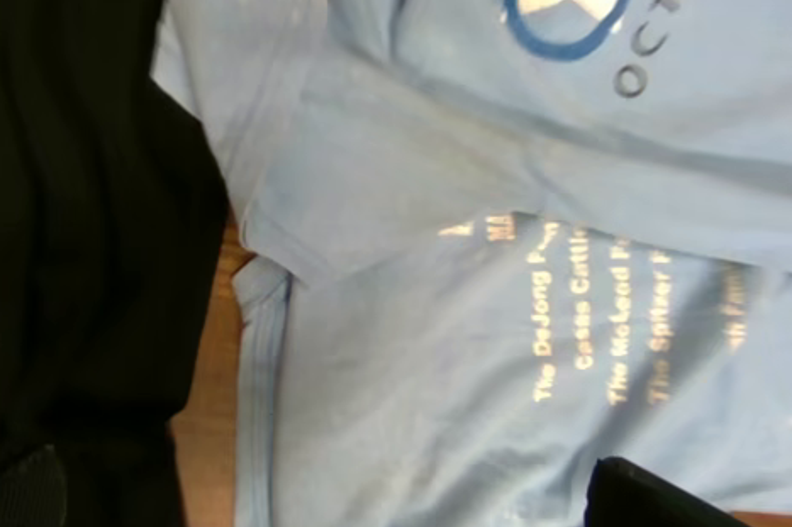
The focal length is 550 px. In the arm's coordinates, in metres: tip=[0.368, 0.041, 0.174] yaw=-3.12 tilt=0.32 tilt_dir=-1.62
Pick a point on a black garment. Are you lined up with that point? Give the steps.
Black garment: at (5, 197)
Where the gripper would land: (319, 303)
Error right in the picture ≈ -0.137 m
Error up in the picture ≈ 0.050 m
Picture right, in the arm's axes = (cos(yaw), sin(yaw)) = (cos(-3.12), sin(-3.12)) = (-1.000, -0.022)
Picture up, in the arm's axes = (-sin(yaw), cos(yaw)) = (0.022, -1.000)
Move = error right × picture right + error up × picture up = -0.137 × (-1.000, -0.022) + 0.050 × (0.022, -1.000) = (0.138, -0.047) m
Target = tip + move = (0.368, 0.041) + (0.138, -0.047) = (0.506, -0.006) m
Distance to move = √(0.138² + (-0.047)²) = 0.146 m
Lined up (within 0.02 m)? 0.146 ≥ 0.02, so no
